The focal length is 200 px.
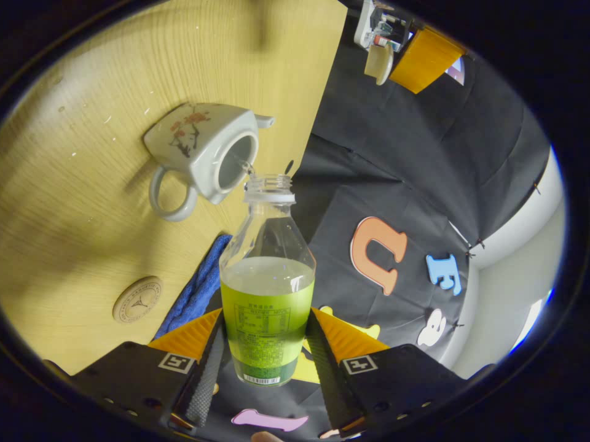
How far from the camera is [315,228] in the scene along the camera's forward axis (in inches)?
27.61

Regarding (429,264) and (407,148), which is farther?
(429,264)

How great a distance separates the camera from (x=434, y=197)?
96.8cm

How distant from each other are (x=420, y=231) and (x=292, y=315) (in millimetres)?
1086

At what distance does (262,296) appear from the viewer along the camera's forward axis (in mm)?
92

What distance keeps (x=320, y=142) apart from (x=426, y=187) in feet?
2.18

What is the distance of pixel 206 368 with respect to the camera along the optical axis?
56mm

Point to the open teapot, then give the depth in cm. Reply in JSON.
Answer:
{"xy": [200, 156], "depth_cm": 7.9}

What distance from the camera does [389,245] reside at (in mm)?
799

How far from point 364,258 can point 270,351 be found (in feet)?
2.27

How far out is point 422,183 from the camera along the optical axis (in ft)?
3.00

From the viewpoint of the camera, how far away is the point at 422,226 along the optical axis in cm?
95.6

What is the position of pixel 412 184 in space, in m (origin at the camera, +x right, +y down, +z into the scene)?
(0.675, -0.237, 0.969)

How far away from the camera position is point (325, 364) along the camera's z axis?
0.07 m

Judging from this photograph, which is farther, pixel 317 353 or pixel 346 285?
pixel 346 285

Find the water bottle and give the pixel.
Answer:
(267,288)

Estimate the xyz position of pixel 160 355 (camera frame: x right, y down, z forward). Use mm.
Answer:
(-54, 65, 49)

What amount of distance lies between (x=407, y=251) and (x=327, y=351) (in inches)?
36.57

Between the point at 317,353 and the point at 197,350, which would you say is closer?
the point at 197,350
